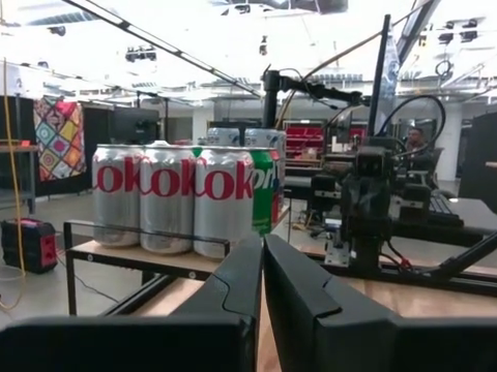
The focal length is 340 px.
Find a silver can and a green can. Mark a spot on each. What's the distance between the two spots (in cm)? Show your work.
Silver can: at (168, 160), depth ≈ 36.1 cm
Green can: at (264, 165), depth ≈ 42.6 cm
Gap in the image plane ≈ 11.0 cm
Depth gap = 42.6 − 36.1 = 6.5 cm
Total distance = √(gap in the image plane² + depth gap²) = √(11.0² + 6.5²) = 12.8 cm
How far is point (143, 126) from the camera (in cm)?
410.6
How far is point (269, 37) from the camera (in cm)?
454.5
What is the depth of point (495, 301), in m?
0.61
